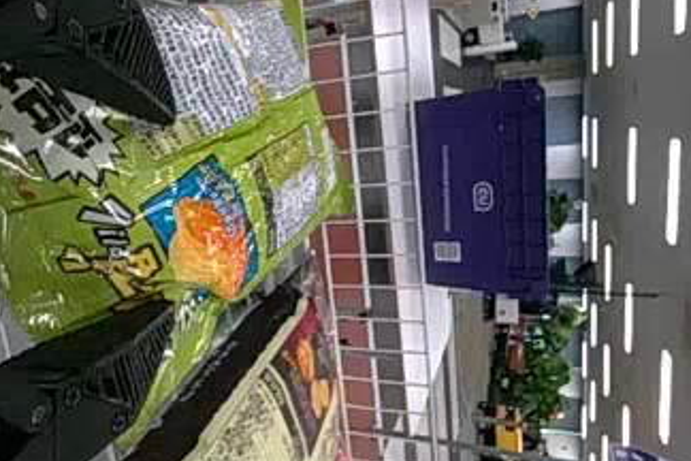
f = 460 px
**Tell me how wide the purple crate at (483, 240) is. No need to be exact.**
30cm

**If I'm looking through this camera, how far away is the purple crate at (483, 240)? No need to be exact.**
117cm

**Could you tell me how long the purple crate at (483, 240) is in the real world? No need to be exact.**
50cm

